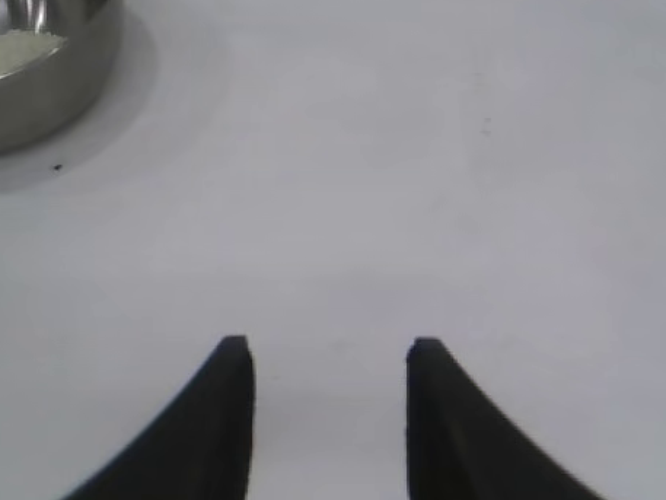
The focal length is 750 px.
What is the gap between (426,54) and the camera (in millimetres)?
504

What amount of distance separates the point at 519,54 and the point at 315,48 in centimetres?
14.0

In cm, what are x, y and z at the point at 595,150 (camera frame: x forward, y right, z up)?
(44.2, 15.5, 5.9)

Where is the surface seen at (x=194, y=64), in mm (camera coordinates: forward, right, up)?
(512, -96, 129)

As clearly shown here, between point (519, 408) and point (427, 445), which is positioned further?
point (519, 408)

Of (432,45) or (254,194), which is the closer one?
(254,194)

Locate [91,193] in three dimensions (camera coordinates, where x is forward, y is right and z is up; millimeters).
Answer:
(445, -144, 34)

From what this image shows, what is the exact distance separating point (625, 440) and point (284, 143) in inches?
9.85

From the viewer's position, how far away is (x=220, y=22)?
0.54m

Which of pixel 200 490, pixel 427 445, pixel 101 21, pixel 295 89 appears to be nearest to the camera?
pixel 200 490

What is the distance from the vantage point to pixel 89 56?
1.371ft

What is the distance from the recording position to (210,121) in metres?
0.48

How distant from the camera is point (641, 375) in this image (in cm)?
35.6

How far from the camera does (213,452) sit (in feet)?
0.29

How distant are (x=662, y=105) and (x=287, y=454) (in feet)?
1.02

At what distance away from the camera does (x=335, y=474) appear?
0.34 metres

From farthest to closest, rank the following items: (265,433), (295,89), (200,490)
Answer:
1. (295,89)
2. (265,433)
3. (200,490)

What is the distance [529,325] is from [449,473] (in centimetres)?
29.5

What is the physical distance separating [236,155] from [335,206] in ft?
0.25

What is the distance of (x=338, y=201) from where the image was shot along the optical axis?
0.43m

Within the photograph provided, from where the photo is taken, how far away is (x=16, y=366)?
0.38 meters

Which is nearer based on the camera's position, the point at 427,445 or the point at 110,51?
the point at 427,445

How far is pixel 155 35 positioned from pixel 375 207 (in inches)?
9.02
